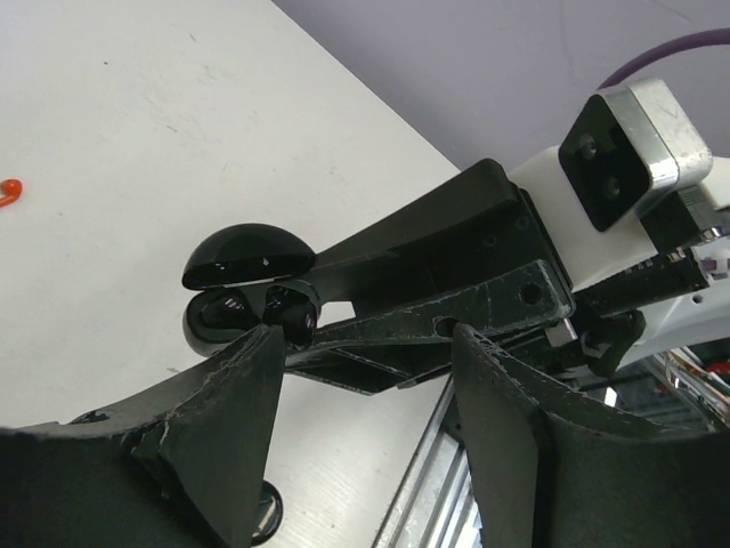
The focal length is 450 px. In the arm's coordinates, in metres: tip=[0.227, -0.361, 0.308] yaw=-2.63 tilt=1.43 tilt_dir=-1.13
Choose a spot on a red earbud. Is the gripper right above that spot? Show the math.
Red earbud: at (11, 187)
Where the gripper would land: (336, 355)
Gap right in the picture ≈ -0.203 m
Gap up in the picture ≈ 0.192 m
Picture right, in the arm's axes = (cos(yaw), sin(yaw)) = (cos(-2.63), sin(-2.63)) = (-0.872, -0.490)
Picture up, in the arm's axes = (-sin(yaw), cos(yaw)) = (0.490, -0.872)
Move = gap right * picture right + gap up * picture up = -0.203 * (-0.872, -0.490) + 0.192 * (0.490, -0.872) = (0.271, -0.068) m
New position = tip + move = (0.227, -0.361) + (0.271, -0.068) = (0.498, -0.429) m
Length of the move = sqrt(0.271^2 + (-0.068)^2) = 0.279 m
Lined up (within 0.02 m)? 0.279 >= 0.02, so no
